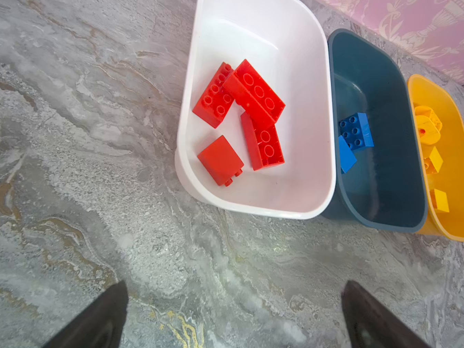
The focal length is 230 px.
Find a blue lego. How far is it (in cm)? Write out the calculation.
Position in the image: (353, 126)
Edge pixels: (351, 115), (359, 150)
Size in pixels = sqrt((359 - 351)**2 + (150 - 115)**2) = 36 px
True size ~ 4.9 cm
Depth = focal length * true size / size in pixels = 230 * 4.9 / 36 = 31.3 cm
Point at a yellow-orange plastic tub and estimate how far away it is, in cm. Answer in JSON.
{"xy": [461, 224], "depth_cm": 38.2}
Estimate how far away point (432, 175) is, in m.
0.435
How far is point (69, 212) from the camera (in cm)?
18.7
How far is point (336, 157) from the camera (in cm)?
24.5
